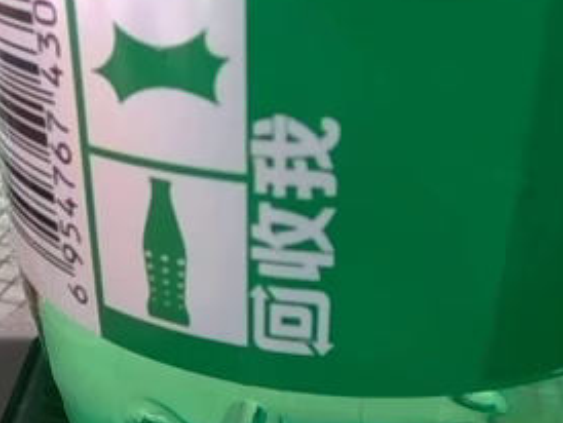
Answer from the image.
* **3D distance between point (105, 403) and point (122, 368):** 0.5 cm.
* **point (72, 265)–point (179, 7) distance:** 2.1 cm.
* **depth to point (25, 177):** 6.2 cm.
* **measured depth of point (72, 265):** 6.0 cm.
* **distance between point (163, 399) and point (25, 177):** 2.0 cm.
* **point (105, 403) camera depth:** 6.5 cm.
